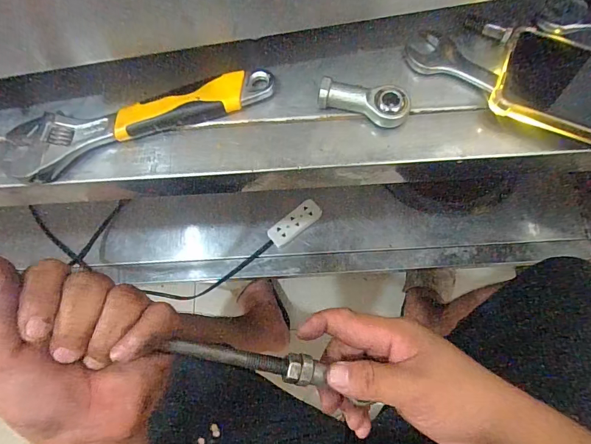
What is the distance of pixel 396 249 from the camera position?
75.7 centimetres

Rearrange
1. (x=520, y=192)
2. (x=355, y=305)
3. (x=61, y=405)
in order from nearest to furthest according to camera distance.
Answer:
1. (x=61, y=405)
2. (x=520, y=192)
3. (x=355, y=305)

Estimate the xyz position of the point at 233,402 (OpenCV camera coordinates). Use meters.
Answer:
(-0.071, 0.204, 0.439)

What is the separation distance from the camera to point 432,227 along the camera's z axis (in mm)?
780

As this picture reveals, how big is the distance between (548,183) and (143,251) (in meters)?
0.807

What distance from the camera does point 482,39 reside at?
0.974 feet

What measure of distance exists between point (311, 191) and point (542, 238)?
471 millimetres

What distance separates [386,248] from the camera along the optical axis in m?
0.763

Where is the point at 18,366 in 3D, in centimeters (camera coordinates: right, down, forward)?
(-15.7, 8.2, 21.9)

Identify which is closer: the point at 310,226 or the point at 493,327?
the point at 493,327

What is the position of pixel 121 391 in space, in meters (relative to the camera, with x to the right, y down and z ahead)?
(-0.108, 0.105, 0.241)

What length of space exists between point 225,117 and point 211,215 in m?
0.509

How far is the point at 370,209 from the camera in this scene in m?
0.794

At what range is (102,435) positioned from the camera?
0.238 metres

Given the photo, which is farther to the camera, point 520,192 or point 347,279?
point 347,279

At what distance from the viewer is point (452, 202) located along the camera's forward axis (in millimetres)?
782

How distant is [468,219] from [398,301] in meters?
0.325

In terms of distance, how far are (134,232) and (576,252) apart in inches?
34.43

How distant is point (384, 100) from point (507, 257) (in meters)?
0.611

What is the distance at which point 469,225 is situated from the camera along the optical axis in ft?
2.526

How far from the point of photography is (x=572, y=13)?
0.958 feet

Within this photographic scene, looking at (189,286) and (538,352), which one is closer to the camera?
(538,352)

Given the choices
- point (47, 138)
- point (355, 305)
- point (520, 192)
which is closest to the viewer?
point (47, 138)
